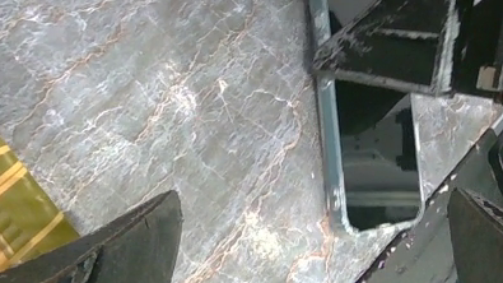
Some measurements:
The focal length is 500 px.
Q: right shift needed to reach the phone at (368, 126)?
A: yes
